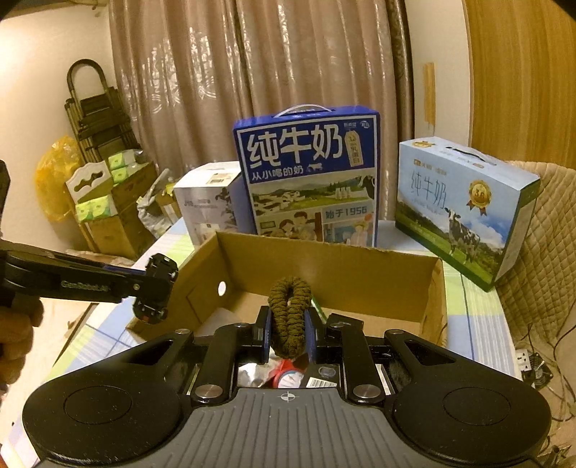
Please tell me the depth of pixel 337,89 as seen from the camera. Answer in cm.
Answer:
Pixel 337,89 sits about 115.9 centimeters away.
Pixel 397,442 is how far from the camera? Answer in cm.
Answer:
I'd estimate 3.9 centimeters.
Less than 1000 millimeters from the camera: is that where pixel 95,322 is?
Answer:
yes
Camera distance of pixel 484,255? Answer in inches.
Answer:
Somewhere near 14.6 inches.
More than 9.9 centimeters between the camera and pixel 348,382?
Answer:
no
